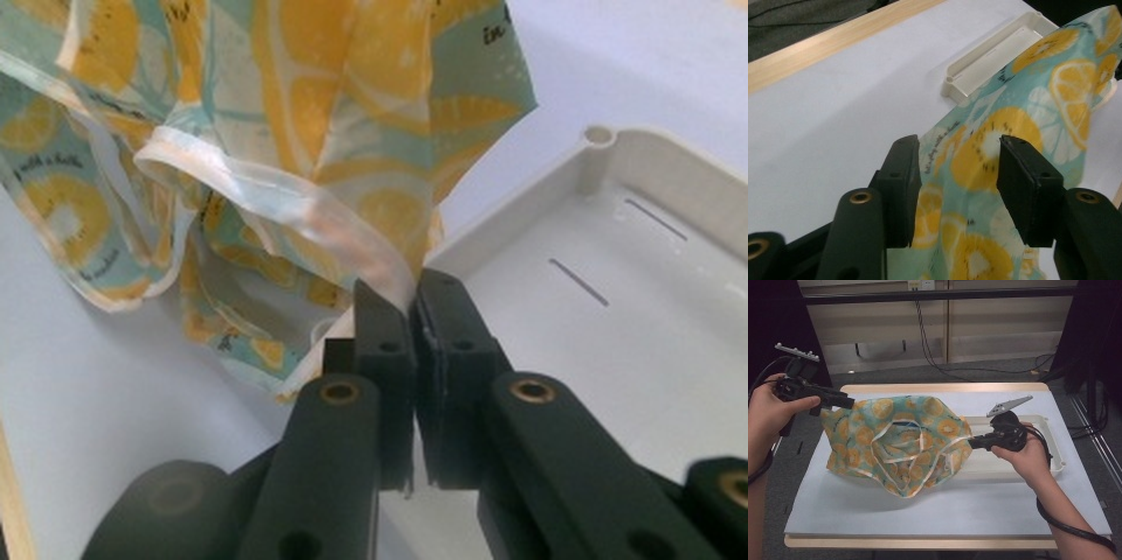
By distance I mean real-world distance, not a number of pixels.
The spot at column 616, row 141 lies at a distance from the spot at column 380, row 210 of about 0.194 metres.
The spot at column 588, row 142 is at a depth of 0.245 metres.
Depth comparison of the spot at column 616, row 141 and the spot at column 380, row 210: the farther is the spot at column 616, row 141.
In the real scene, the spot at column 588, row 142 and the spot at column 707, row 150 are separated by 0.087 metres, point to point.
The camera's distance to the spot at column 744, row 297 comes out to 0.233 metres.
